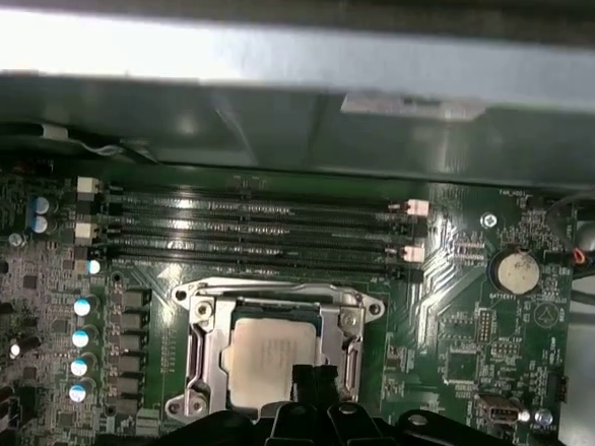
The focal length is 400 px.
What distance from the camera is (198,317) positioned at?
0.188 metres

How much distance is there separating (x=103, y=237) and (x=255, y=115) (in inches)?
4.62

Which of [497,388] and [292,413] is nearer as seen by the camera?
[292,413]

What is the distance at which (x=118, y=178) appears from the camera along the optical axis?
191 mm

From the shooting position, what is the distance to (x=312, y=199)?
0.193 metres

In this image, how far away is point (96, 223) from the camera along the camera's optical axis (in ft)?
0.588

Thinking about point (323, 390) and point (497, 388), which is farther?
point (497, 388)

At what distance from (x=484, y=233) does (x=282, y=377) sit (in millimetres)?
119

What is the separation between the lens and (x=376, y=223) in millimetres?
192

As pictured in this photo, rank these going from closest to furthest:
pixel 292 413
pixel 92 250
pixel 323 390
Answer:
1. pixel 292 413
2. pixel 323 390
3. pixel 92 250

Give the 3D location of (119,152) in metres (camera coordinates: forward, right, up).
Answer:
(0.181, -0.081, 0.032)

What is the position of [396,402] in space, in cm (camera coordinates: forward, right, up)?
(19.7, 4.9, -8.8)

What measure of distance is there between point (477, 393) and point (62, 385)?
8.04 inches

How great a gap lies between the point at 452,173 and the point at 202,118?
112mm

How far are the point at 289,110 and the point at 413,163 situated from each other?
7.7cm

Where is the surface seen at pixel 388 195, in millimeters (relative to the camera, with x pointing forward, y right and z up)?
(193, 43, 13)

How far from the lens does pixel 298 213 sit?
0.193 metres

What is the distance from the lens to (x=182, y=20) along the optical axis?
0.045 m

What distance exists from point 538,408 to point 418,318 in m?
0.075

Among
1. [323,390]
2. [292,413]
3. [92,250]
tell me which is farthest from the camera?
[92,250]

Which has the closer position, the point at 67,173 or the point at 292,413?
the point at 292,413

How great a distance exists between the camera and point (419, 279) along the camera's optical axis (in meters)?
0.187

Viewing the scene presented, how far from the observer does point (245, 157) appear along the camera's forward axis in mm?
172
